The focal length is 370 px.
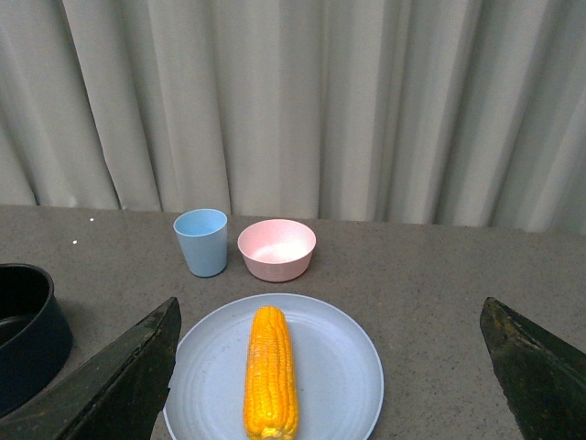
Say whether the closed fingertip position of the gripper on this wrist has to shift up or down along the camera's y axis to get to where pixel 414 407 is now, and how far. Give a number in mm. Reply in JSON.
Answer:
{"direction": "down", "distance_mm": 166}

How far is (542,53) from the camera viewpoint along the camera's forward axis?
1.795 feet

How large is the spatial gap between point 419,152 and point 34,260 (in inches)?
26.75

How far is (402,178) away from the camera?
68.3 cm

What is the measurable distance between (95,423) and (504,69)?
666 millimetres

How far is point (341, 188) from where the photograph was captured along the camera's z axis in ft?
2.260

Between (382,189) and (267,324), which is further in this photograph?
(382,189)

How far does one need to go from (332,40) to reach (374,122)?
0.145 metres

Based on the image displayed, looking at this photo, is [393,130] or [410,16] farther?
[393,130]

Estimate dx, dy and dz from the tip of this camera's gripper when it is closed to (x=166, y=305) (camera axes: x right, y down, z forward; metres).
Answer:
(-0.040, -0.002, -0.008)

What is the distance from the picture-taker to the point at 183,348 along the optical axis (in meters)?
0.405

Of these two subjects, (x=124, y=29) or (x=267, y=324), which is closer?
(x=267, y=324)

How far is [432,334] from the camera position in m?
0.455

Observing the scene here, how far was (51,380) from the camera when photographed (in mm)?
402

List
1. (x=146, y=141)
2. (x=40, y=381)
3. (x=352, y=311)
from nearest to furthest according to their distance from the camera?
(x=40, y=381) → (x=352, y=311) → (x=146, y=141)

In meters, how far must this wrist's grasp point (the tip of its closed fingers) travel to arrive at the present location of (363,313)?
0.408

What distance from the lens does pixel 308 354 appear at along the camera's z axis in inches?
16.61

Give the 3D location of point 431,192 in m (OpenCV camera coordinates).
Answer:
(0.255, -0.060, 0.672)

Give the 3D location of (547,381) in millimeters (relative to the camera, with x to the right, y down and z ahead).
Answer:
(53, 33, 76)

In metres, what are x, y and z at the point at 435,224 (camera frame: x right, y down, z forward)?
(0.285, -0.001, 0.732)

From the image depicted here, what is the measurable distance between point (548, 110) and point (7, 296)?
0.837 meters

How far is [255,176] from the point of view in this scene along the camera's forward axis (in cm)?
67.4

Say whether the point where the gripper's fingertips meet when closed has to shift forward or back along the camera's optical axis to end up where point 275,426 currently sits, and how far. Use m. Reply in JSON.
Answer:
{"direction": "forward", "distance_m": 0.212}

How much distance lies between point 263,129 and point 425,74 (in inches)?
10.92

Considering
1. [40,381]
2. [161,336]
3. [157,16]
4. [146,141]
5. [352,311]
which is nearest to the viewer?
[161,336]

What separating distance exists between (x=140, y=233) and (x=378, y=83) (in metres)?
0.487

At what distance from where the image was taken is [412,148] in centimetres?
64.7
